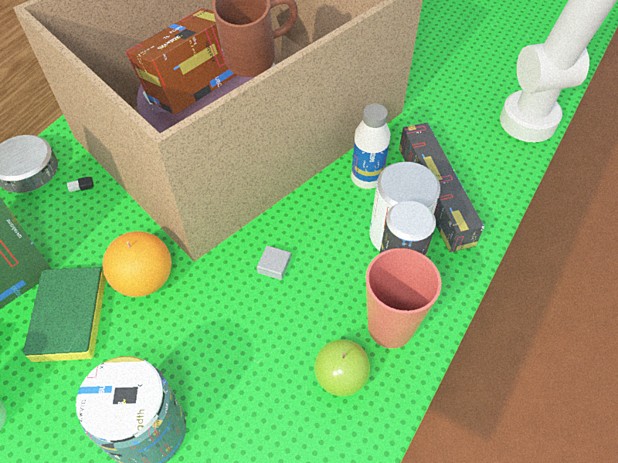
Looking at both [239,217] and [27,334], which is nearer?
[27,334]

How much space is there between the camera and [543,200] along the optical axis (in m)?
1.762

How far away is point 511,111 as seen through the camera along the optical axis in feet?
2.791

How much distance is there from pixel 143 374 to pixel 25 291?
0.273 m

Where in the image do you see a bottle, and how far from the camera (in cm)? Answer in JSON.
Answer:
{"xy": [370, 147], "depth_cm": 74.3}

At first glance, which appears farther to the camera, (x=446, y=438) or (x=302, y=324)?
(x=446, y=438)

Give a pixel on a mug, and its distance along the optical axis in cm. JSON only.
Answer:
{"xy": [251, 38], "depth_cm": 66.1}

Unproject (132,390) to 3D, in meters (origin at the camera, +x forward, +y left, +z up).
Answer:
(0.527, 0.161, -0.146)

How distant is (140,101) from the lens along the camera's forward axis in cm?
79.8

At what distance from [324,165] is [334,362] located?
1.046 feet

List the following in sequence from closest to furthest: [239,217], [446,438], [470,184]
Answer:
[239,217], [470,184], [446,438]

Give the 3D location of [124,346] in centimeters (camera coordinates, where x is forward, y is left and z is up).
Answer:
(67.6, 21.6, -13.5)

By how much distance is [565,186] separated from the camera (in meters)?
1.793

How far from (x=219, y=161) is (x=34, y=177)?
30.8cm

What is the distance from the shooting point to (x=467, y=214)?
72.8cm

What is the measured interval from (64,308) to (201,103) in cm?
34.6

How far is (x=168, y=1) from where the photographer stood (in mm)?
823

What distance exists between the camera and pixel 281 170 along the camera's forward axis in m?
0.754

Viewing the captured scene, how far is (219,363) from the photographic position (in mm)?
664
